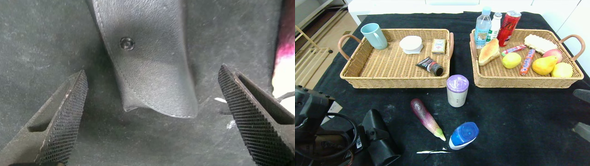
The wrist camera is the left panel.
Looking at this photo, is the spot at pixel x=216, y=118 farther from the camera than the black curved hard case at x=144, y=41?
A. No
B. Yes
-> B.
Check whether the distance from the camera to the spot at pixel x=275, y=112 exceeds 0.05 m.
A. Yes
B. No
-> A.
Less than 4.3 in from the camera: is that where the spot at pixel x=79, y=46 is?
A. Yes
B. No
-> B.
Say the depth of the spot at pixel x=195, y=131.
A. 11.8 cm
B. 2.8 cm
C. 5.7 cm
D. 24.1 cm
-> D.
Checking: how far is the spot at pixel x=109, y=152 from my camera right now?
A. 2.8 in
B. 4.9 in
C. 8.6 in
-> C.
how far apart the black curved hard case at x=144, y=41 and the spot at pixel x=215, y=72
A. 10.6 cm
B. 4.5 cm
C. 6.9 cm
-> A.
